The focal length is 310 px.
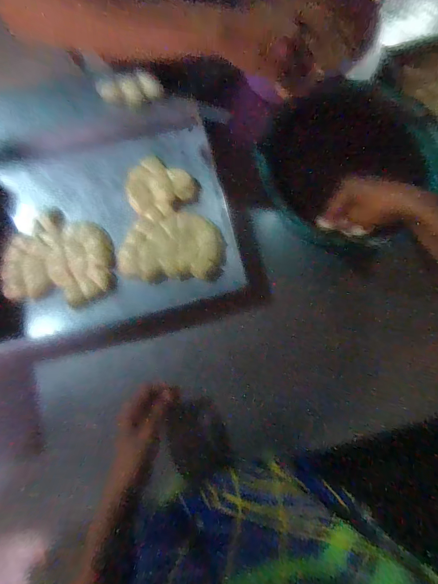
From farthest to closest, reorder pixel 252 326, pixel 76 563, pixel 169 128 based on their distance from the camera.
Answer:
pixel 169 128 > pixel 252 326 > pixel 76 563

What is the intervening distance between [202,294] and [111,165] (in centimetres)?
34.7

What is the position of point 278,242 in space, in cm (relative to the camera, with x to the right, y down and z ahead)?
(10.9, -9.2, 56.4)

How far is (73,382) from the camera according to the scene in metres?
0.541

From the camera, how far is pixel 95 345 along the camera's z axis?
0.558 metres

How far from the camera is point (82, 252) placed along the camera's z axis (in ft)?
1.947

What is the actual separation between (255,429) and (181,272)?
11.75 inches

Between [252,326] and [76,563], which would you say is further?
[252,326]

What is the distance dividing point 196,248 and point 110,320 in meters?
0.209

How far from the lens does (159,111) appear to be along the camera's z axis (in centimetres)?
64.8

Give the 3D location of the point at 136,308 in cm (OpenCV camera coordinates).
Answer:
(-15.5, 3.1, 57.8)

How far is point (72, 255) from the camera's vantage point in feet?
1.946

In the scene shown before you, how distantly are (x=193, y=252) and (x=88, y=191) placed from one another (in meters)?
0.259

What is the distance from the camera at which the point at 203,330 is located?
1.892 feet

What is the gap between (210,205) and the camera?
60.5 cm

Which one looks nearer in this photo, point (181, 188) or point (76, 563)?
point (76, 563)

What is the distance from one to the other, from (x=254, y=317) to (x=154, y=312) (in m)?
0.186

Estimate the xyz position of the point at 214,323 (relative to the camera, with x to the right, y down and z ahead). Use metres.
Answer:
(-0.009, 0.058, 0.577)

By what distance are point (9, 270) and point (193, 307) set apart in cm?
37.0

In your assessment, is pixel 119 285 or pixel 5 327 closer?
pixel 119 285

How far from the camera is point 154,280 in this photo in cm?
58.5

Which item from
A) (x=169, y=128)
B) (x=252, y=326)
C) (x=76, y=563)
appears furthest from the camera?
(x=169, y=128)

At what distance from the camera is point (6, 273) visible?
602mm
